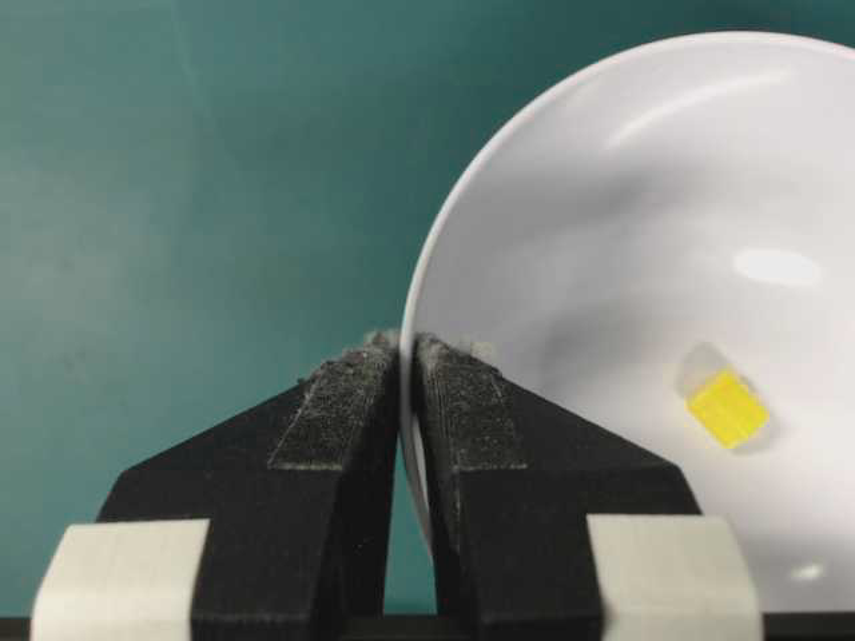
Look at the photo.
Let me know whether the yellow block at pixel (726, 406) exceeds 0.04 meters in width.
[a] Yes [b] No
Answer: b
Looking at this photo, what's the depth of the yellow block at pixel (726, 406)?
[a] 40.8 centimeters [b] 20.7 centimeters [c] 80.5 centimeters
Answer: b
